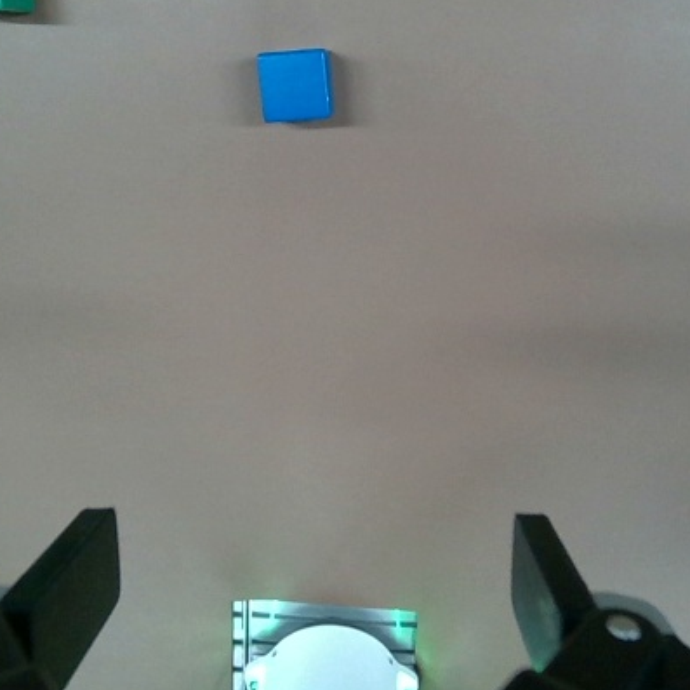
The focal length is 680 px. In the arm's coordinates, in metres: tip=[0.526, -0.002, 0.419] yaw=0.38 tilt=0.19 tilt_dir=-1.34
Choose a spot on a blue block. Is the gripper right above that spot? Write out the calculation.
Blue block: at (296, 77)
Where the gripper would land: (362, 205)
Offset right in the picture ≈ -0.046 m
Offset up in the picture ≈ 0.105 m
Picture right, in the arm's axes = (cos(yaw), sin(yaw)) = (cos(0.38), sin(0.38)) = (0.929, 0.371)
Picture up, in the arm's axes = (-sin(yaw), cos(yaw)) = (-0.371, 0.929)
Move = offset right × picture right + offset up × picture up = -0.046 × (0.929, 0.371) + 0.105 × (-0.371, 0.929) = (-0.082, 0.080) m
New position = tip + move = (0.526, -0.002) + (-0.082, 0.080) = (0.444, 0.078) m
Length of the move = √((-0.082)² + 0.080²) = 0.115 m
Lined up (within 0.02 m)? 0.115 ≥ 0.02, so no
